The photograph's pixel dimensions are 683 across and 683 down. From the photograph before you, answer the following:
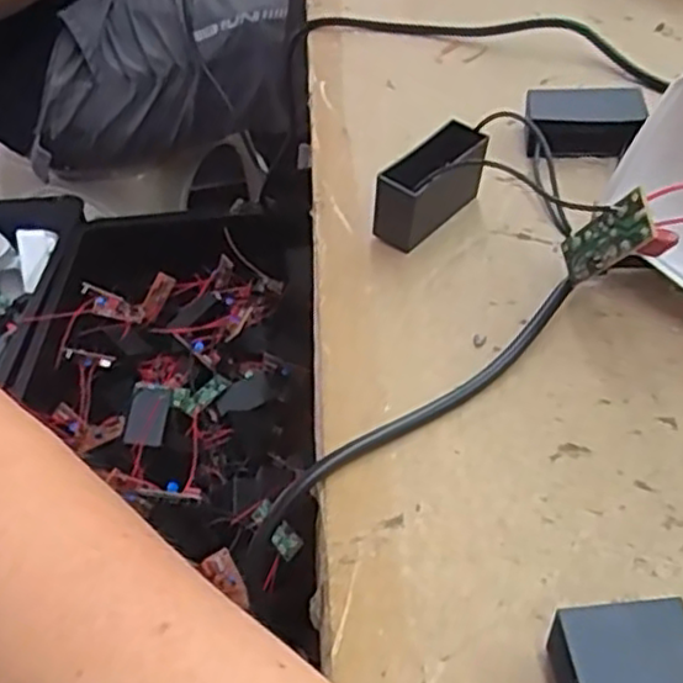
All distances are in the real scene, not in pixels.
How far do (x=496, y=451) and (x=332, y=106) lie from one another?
225 millimetres

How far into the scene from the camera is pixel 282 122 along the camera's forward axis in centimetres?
96.5

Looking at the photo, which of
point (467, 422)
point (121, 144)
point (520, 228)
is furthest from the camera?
point (121, 144)

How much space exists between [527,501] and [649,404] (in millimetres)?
53

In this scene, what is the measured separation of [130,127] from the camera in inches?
38.63

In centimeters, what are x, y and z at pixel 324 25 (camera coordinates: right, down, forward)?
(-0.9, -18.1, 46.8)

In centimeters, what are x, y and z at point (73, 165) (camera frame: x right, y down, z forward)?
(-34.4, -22.5, 105.1)

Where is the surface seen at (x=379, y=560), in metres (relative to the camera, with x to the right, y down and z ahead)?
(0.010, 0.057, 0.212)

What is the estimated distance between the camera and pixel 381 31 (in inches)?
18.09

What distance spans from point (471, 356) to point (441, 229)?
0.074 metres

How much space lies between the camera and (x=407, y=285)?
29.5cm

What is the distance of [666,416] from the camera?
239 mm

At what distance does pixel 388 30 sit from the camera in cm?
45.9

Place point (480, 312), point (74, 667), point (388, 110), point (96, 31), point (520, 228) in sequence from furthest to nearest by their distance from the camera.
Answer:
point (96, 31), point (388, 110), point (520, 228), point (480, 312), point (74, 667)

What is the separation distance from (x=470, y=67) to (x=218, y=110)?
20.75 inches

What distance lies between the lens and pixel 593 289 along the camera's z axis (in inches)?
11.15

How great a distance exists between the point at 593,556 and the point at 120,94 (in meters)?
0.843

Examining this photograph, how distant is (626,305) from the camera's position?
27.8 centimetres

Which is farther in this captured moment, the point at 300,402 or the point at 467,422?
the point at 300,402

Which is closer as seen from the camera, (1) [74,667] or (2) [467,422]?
(1) [74,667]

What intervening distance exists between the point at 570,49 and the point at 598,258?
0.669 feet

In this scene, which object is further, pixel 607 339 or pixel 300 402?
pixel 300 402

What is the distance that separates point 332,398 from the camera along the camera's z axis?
0.833 feet
